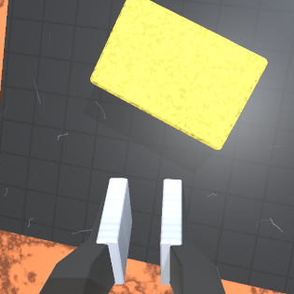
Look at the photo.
Input: What's the camera's distance to the spot at 292,146? Tell me briefly.
Output: It's about 23.1 centimetres away.
Input: How far off is the sponge @ 178,71 from whoever took this picture? Tell me briefly.
Output: I'd estimate 21.0 centimetres.
Input: Estimate, in the real 3D scene, the distance from the sponge @ 178,71 to the spot at 47,110. Tell me briefly.
Output: Somewhere around 11.6 centimetres.
Input: the depth at the spot at 292,5? Tell me briefly.
Output: Maybe 22.2 centimetres.
Input: Could you estimate how far the spot at 176,6 is from the camera? Tell me briefly.
Output: The spot at 176,6 sits about 24.1 centimetres away.
Input: is the spot at 47,110 nearer to camera compared to the spot at 193,125
Output: No
